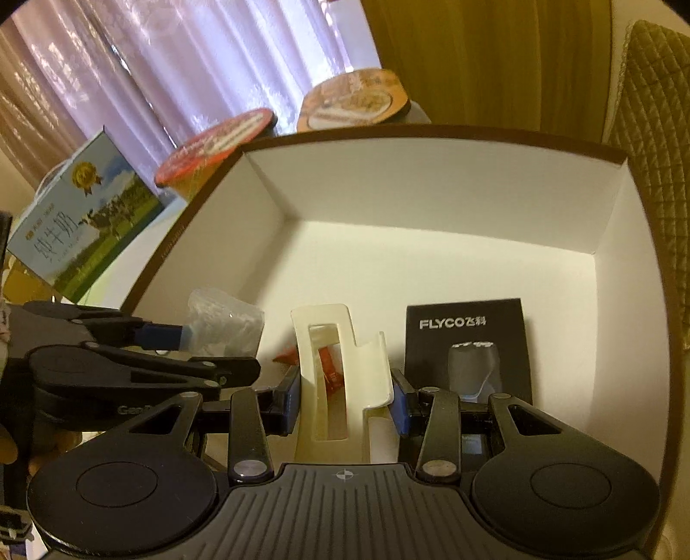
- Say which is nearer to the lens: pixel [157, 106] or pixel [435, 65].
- pixel [435, 65]
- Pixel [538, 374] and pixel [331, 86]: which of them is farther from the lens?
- pixel [331, 86]
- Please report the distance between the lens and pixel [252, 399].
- 87 millimeters
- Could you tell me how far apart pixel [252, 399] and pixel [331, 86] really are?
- 423 millimeters
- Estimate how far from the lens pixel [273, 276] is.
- 329 millimeters
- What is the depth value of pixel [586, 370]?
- 184 millimeters
